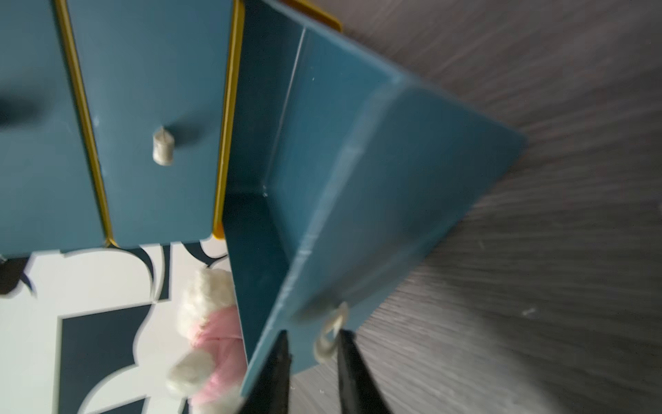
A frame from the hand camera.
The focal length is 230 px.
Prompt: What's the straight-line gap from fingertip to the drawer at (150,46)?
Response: 6.3 in

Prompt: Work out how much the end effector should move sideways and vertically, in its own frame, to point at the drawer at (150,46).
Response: 3.6 in left and 4.1 in up

